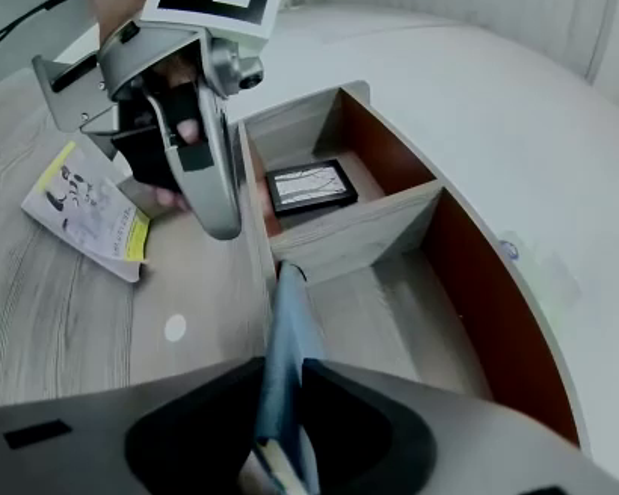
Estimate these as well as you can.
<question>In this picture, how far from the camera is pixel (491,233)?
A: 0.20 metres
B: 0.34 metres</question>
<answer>A: 0.20 metres</answer>
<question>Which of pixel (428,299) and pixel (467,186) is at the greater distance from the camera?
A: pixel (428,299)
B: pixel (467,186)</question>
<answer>B: pixel (467,186)</answer>
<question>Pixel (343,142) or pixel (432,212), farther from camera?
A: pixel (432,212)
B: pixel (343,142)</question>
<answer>B: pixel (343,142)</answer>
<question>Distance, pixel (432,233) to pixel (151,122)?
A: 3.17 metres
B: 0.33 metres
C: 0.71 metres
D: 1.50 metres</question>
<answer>B: 0.33 metres</answer>
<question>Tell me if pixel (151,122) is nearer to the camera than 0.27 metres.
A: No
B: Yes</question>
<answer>B: Yes</answer>
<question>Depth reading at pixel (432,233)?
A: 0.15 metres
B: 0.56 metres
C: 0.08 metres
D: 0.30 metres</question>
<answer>D: 0.30 metres</answer>
